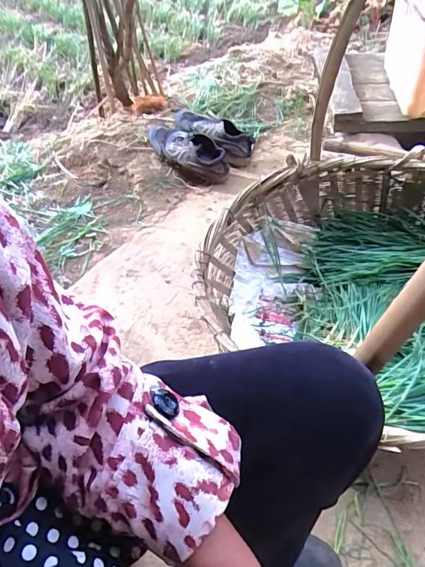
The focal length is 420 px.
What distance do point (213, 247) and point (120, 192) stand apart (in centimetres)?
50.6

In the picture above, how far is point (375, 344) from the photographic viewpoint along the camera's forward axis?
1.323 feet

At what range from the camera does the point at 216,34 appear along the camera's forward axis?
253.3 centimetres

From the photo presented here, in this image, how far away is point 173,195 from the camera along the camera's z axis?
1227 mm

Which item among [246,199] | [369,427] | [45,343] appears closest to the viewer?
[45,343]

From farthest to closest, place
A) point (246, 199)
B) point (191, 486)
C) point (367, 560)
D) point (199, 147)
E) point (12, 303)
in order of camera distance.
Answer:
point (199, 147) → point (246, 199) → point (367, 560) → point (191, 486) → point (12, 303)

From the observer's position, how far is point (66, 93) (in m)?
2.189

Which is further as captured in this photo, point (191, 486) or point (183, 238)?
point (183, 238)

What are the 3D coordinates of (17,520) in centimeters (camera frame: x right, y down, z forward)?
(-15.3, 18.6, 33.4)

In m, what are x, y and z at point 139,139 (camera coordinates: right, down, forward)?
(-0.226, -0.444, 1.302)

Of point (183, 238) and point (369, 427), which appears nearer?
point (369, 427)

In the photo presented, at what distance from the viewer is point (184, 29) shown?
2486 mm

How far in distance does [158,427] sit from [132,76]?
1.377m

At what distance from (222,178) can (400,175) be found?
0.518 meters

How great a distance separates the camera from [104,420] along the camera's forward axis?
13.37 inches

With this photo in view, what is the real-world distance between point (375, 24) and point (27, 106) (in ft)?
5.681

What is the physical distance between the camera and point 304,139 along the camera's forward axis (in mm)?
1372

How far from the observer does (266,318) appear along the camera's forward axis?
896 mm

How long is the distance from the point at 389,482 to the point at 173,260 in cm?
67.1

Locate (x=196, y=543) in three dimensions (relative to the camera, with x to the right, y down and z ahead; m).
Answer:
(-0.012, 0.200, 0.326)

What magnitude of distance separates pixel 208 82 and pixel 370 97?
0.562m

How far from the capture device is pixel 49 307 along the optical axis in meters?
0.293

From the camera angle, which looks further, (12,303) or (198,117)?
(198,117)
